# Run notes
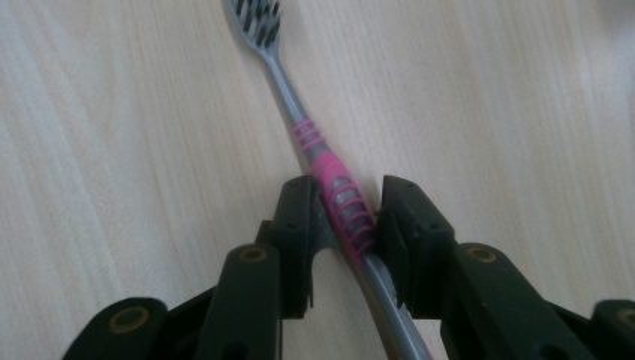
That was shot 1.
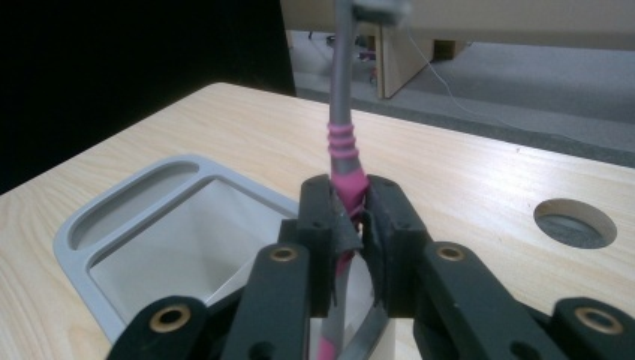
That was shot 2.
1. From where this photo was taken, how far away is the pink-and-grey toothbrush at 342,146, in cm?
10.2
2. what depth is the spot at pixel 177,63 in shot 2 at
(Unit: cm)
93.1
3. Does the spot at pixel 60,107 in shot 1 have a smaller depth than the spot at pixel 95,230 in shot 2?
Yes
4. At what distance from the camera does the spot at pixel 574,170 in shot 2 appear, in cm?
27.9
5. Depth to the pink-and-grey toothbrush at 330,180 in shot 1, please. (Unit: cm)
9.3
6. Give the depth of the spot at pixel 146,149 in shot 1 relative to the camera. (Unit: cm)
11.2
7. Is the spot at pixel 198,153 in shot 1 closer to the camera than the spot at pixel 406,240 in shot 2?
No
